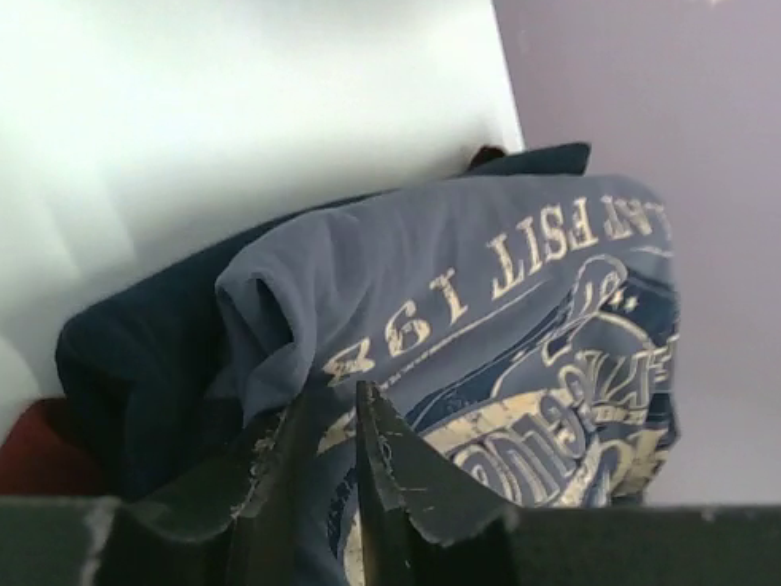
**Question:** What's the remaining forward stroke to the cloth near (x=506, y=304), in cm?
**Answer:** 3.6

**Question:** left or right to line up w/ the cloth near (x=506, y=304)?
**Answer:** right

